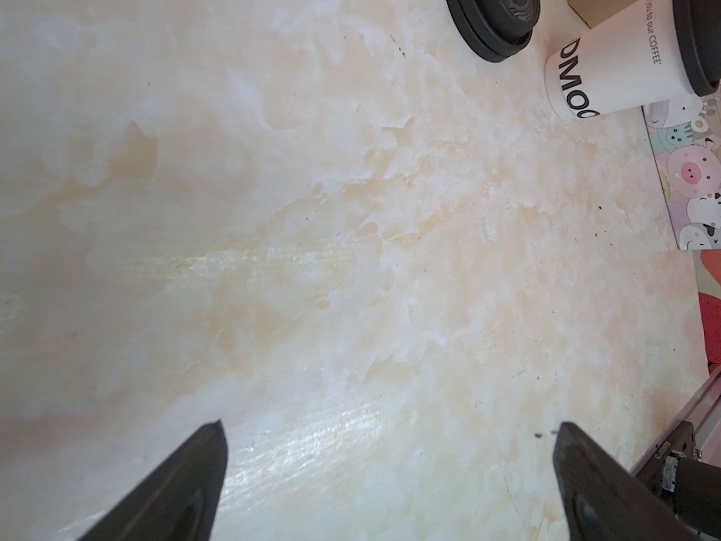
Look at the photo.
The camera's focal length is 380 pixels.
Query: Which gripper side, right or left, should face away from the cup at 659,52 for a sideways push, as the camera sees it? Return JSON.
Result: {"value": "left"}
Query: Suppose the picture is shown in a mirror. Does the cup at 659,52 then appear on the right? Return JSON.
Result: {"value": "no"}
